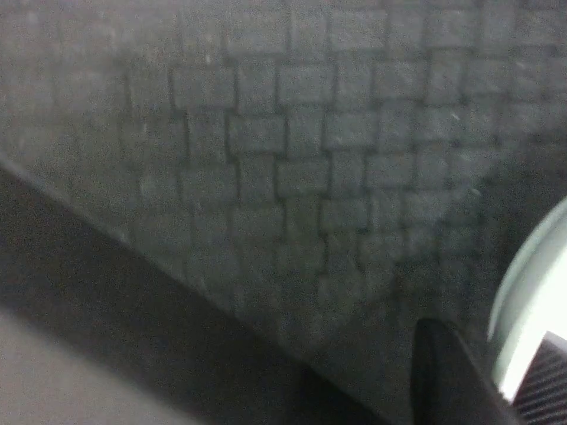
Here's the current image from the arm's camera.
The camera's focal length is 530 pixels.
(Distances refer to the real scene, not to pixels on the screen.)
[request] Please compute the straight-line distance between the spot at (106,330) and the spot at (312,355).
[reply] Around 56 millimetres.
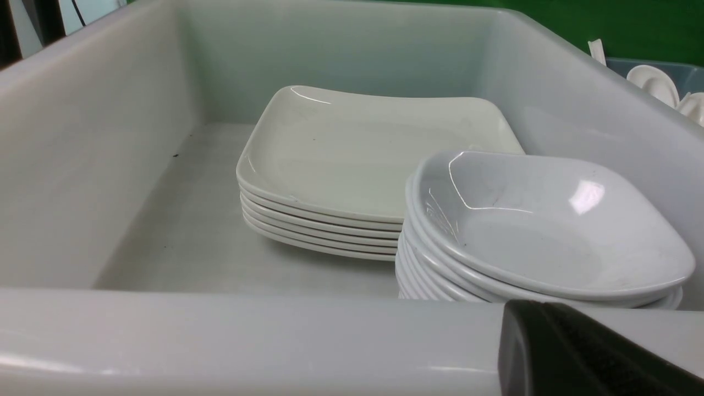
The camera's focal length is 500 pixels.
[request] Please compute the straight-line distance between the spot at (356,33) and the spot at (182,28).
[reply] Around 190 millimetres.
